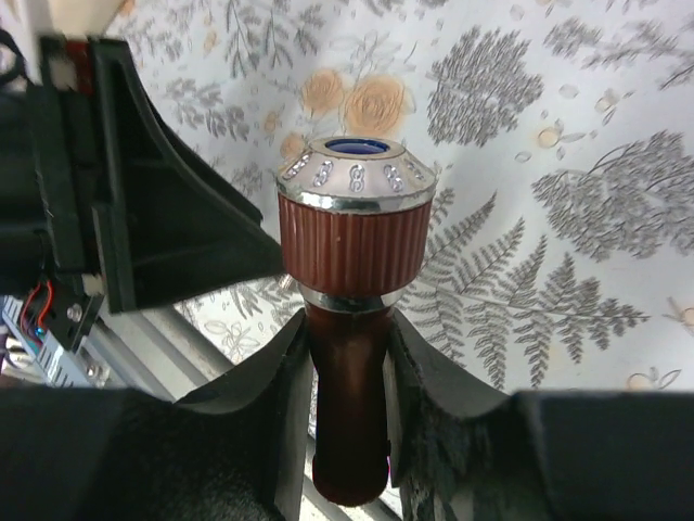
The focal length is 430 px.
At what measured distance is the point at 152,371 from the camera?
312 millimetres

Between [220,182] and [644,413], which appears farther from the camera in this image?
[220,182]

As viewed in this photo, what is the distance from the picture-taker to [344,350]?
108 mm

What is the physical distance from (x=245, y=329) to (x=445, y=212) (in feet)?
0.478

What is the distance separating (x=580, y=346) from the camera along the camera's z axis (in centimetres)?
18.2

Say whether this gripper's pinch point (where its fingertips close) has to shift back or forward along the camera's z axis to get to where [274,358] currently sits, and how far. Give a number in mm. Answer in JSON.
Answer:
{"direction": "back", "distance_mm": 53}

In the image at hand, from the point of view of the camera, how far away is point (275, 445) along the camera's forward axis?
0.070 metres

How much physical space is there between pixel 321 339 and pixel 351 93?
0.611 ft

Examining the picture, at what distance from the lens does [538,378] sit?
189 millimetres

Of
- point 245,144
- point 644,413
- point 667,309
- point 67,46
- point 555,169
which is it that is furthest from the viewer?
point 245,144

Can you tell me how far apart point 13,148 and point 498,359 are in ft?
0.705

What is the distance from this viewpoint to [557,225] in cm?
19.1

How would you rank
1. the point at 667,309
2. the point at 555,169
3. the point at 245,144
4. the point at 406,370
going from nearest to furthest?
the point at 406,370 < the point at 667,309 < the point at 555,169 < the point at 245,144

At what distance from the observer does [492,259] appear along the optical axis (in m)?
0.203

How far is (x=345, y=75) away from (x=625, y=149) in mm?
156

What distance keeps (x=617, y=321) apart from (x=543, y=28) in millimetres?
141

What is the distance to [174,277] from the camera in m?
0.187

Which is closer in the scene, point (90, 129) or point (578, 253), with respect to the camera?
point (90, 129)

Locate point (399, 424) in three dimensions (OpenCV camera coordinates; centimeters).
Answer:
(1.0, 3.4, 8.9)

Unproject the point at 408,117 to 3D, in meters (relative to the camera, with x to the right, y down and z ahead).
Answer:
(0.031, -0.081, 0.232)

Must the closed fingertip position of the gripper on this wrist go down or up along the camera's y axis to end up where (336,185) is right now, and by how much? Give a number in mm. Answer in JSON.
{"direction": "up", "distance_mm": 35}

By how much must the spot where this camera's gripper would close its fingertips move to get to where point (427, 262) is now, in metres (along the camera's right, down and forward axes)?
(0.040, -0.020, 0.070)

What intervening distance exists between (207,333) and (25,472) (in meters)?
0.271

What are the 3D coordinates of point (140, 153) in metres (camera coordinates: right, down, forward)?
(-0.079, -0.042, 0.157)

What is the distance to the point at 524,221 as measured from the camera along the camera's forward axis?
0.198 meters

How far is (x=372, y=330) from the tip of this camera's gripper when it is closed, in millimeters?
42

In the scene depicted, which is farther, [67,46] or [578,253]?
[578,253]
